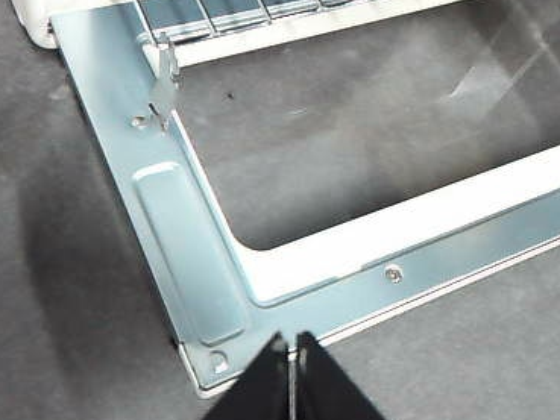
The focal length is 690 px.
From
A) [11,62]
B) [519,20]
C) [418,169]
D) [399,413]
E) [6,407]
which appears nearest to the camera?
[6,407]

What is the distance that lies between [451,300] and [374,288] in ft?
0.234

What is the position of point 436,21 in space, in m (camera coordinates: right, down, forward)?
(0.089, -0.107, 0.386)

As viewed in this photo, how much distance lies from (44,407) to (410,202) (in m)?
0.159

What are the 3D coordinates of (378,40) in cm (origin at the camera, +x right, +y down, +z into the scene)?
(5.4, -9.2, 37.0)

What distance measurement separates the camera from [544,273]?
1.083 feet

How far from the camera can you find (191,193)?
0.848 feet

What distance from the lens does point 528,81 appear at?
38.3 centimetres

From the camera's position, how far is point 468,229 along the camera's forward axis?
0.277m

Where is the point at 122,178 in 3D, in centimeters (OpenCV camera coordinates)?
(-5.9, -1.2, 25.7)

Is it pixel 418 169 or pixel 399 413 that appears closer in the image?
pixel 399 413

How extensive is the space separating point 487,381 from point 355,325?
8.6cm

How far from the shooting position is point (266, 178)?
12.53 inches

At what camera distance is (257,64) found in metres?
0.345

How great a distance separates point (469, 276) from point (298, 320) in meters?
0.073

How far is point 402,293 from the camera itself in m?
0.258

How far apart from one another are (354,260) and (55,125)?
14.7 cm

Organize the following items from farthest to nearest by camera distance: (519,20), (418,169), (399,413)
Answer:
(519,20)
(418,169)
(399,413)

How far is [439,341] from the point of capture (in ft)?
0.994

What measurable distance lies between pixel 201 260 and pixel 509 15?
0.856ft

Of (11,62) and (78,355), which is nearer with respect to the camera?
(78,355)

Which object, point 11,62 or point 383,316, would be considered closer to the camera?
point 383,316

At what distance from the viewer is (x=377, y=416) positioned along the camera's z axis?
100mm
